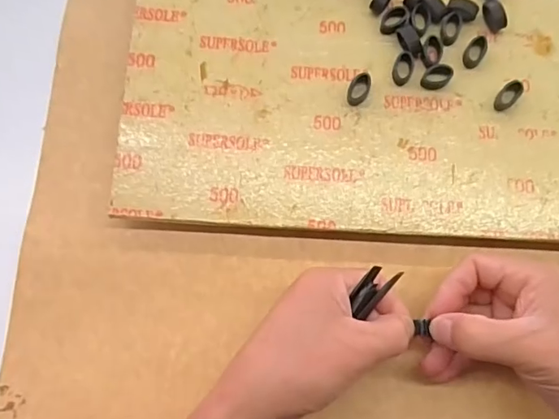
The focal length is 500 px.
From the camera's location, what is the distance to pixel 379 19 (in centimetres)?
35.0

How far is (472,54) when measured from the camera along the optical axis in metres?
0.34

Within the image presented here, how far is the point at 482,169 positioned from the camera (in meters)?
0.33

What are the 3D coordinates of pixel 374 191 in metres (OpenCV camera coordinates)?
(0.064, -0.012, 0.331)

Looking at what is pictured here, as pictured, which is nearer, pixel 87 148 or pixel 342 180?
pixel 342 180

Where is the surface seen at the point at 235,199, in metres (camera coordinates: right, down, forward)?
(-0.029, -0.007, 0.336)

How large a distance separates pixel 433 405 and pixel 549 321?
0.332 feet

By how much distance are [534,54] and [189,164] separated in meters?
0.26

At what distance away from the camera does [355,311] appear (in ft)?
0.91

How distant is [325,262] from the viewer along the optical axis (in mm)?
343

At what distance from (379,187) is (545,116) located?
12.8cm

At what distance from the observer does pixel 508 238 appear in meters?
0.32

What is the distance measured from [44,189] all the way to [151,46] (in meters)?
0.12

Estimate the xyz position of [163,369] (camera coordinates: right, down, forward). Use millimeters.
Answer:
(-75, 104, 334)

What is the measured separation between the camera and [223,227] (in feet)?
1.10

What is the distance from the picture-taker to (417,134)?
336mm

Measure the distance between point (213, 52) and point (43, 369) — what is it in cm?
23.9

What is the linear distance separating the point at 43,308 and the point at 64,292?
17 mm

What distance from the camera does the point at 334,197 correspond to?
13.08 inches

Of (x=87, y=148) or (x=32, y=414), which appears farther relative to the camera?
(x=87, y=148)
